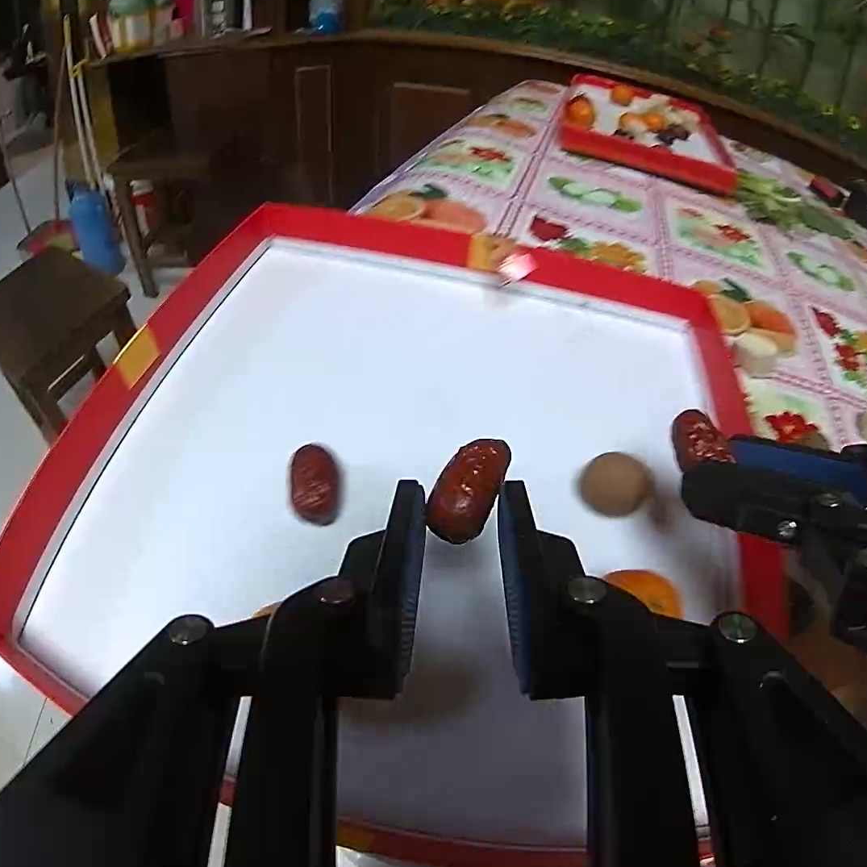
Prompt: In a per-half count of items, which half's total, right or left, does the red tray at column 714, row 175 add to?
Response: Right.

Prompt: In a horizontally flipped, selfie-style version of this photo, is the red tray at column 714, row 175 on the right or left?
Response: Left.

